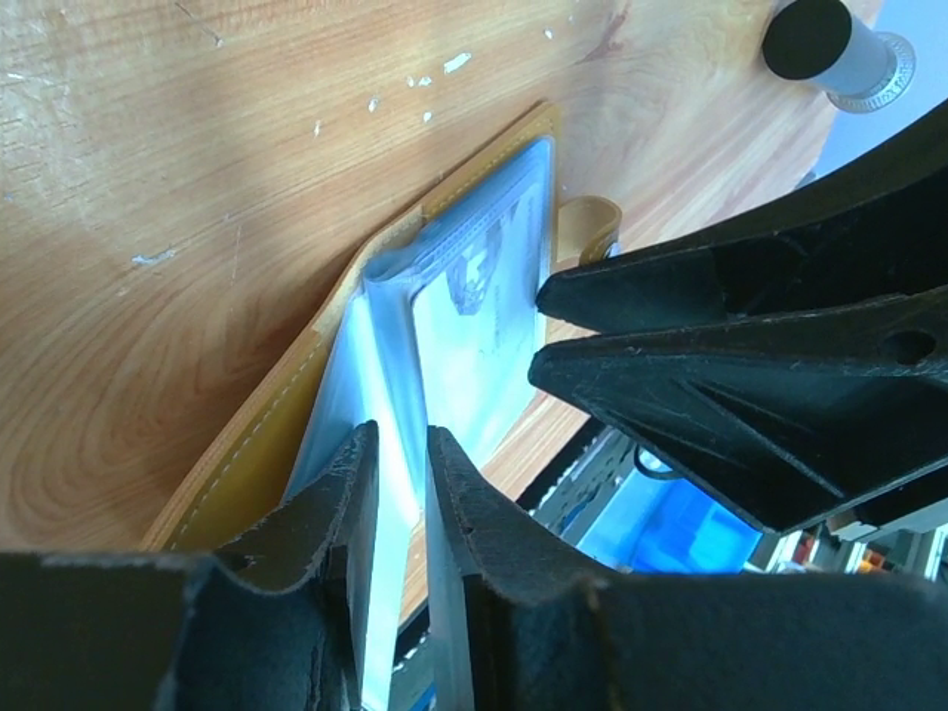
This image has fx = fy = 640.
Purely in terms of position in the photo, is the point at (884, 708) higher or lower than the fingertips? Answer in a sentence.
In the photo, the point at (884, 708) appears lower than the fingertips.

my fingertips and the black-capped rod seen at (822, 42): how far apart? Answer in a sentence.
From the end effector fingertips to the black-capped rod seen at (822, 42) it is 28.7cm.

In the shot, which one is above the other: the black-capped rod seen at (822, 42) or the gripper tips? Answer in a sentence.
In the shot, the black-capped rod seen at (822, 42) is above the gripper tips.

